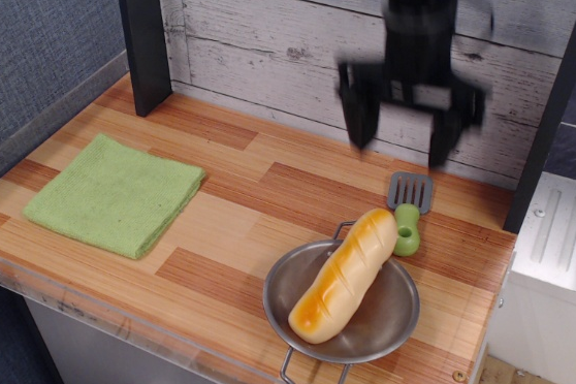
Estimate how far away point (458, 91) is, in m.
0.383
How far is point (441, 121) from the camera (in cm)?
39.3
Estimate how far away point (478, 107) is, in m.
0.387
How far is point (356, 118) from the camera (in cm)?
42.7
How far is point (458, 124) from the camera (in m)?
0.392
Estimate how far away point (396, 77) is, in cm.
39.3
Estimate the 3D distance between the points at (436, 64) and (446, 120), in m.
0.036
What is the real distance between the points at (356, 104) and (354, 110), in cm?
0.6
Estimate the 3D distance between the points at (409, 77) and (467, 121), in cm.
4.6
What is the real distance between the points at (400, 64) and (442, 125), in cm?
4.7
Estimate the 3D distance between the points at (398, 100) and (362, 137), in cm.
4.1
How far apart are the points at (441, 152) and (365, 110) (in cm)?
5.9
